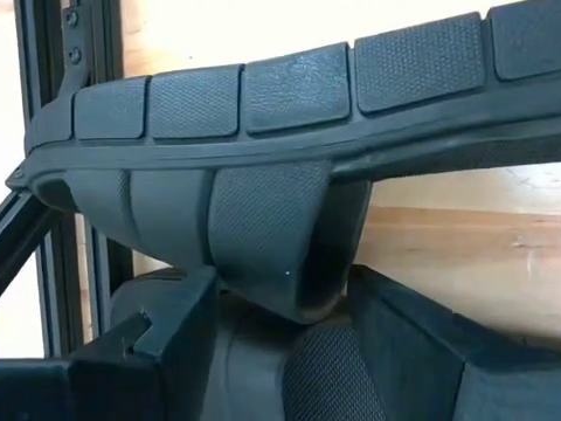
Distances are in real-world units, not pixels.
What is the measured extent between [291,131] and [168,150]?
38 mm

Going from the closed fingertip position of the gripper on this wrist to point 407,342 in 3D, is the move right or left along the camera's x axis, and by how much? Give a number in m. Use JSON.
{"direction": "right", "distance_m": 0.023}

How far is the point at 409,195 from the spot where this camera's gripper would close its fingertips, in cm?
8.9

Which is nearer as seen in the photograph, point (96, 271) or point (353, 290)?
point (353, 290)

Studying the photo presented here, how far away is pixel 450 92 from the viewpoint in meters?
0.082

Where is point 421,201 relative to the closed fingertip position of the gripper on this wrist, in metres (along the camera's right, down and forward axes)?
(0.060, -0.024, 0.062)

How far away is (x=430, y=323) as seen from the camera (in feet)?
0.236

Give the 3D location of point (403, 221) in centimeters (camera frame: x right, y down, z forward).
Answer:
(5.5, 0.5, 17.6)

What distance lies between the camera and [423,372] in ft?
0.231

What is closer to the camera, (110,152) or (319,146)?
(319,146)

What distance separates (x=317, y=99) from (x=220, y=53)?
12.8 centimetres

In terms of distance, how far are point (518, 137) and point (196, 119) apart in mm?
76

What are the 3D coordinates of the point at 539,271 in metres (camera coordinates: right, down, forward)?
(0.103, 0.025, 0.159)

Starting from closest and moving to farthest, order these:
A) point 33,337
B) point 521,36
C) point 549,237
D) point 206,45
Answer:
point 521,36, point 549,237, point 206,45, point 33,337

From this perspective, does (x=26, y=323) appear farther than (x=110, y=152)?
Yes

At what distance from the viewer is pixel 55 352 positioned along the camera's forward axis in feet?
0.896

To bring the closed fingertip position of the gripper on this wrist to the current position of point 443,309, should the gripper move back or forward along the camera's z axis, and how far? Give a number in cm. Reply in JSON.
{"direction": "back", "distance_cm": 3.1}

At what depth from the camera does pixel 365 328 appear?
0.309 ft

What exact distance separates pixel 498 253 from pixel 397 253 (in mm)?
39

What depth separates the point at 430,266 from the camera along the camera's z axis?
17.4cm

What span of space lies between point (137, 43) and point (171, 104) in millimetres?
144

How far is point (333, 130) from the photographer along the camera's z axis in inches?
3.59

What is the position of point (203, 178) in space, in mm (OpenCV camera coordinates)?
(-22, -9, 106)

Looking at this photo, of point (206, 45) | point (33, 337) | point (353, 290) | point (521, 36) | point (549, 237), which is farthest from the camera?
point (33, 337)

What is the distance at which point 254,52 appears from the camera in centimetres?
19.1

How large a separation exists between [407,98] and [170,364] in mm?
71

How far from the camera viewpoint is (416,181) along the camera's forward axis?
6.72 inches
